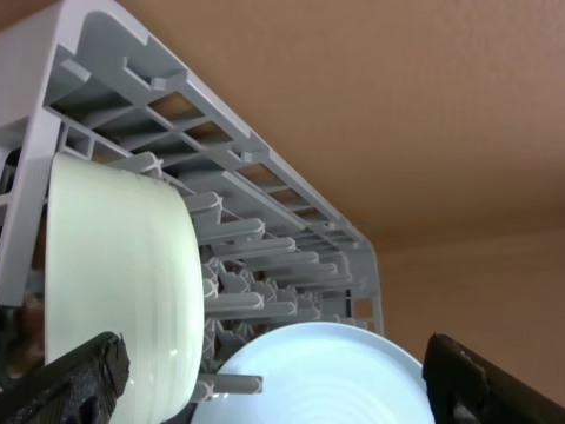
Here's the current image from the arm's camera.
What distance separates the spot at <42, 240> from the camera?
12.3 centimeters.
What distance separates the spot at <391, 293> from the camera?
66.7 centimeters.
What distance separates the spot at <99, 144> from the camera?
25.2 centimeters.
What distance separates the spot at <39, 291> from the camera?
11.8 centimeters.
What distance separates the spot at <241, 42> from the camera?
20.9 centimeters.
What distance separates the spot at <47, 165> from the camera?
12.8 centimeters.
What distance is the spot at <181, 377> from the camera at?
13.5 centimeters.
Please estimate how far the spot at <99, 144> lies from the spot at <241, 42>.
11.9 centimeters.
